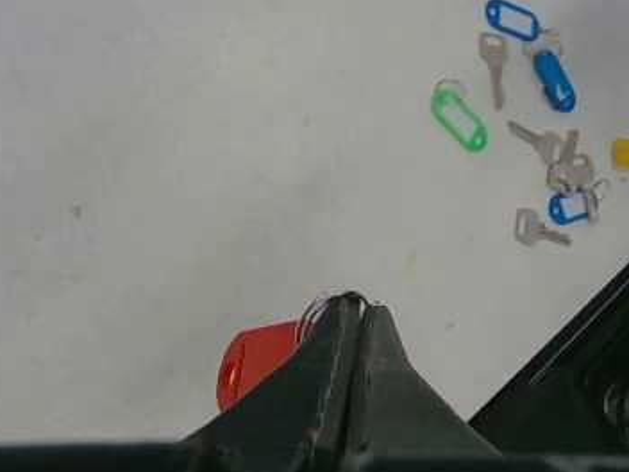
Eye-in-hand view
Q1. the depth at pixel (x=422, y=388)? Reply in plain English.
A1. In camera coordinates, pixel (x=422, y=388) has a depth of 9.6 centimeters.

Q2. Hey, which is nearer the camera, pixel (x=29, y=92) or pixel (x=277, y=136)? Reply in plain English.
A2. Of pixel (x=29, y=92) and pixel (x=277, y=136), the lower depth value goes to pixel (x=29, y=92).

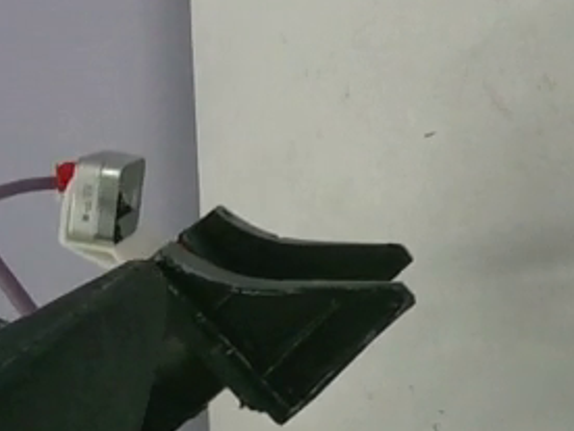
Q3. the depth at pixel (x=464, y=32)? Reply in plain English.
A3. In camera coordinates, pixel (x=464, y=32) has a depth of 64.9 centimeters.

Q4. Hey, which is nearer the camera, pixel (x=300, y=325) or pixel (x=373, y=196)? Reply in plain English.
A4. Of pixel (x=300, y=325) and pixel (x=373, y=196), the lower depth value goes to pixel (x=300, y=325).

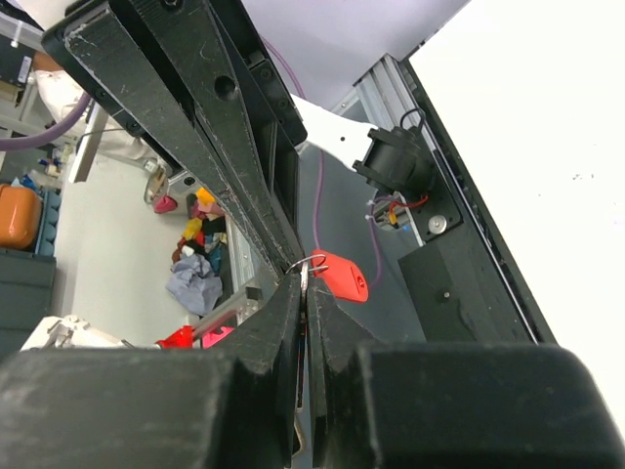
Q5. the depth at pixel (x=554, y=151)? Reply in plain English.
A5. In camera coordinates, pixel (x=554, y=151) has a depth of 49.0 centimeters.

Q6. Hey, which is nearer the camera, pixel (x=285, y=64) or pixel (x=73, y=210)? Reply in plain English.
A6. Of pixel (x=285, y=64) and pixel (x=73, y=210), the lower depth value goes to pixel (x=285, y=64).

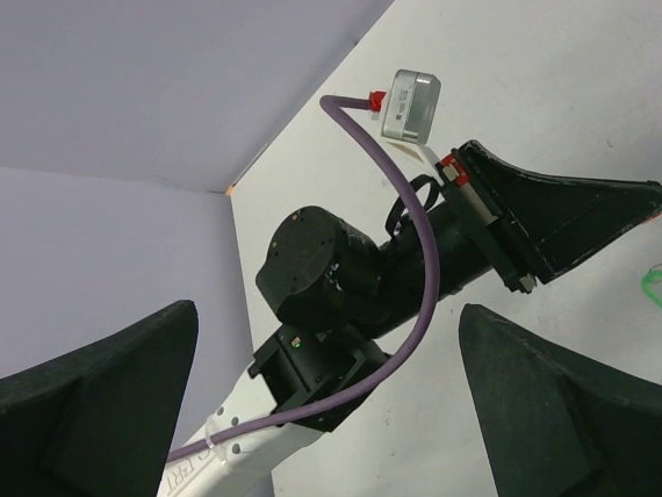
Q7. the depth at pixel (x=375, y=213)? Reply in plain English.
A7. In camera coordinates, pixel (x=375, y=213) has a depth of 69.9 centimeters.

Q8. Hey, which is nearer the camera, pixel (x=173, y=416) or pixel (x=591, y=186)? Reply in plain English.
A8. Of pixel (x=173, y=416) and pixel (x=591, y=186), the lower depth value goes to pixel (x=173, y=416).

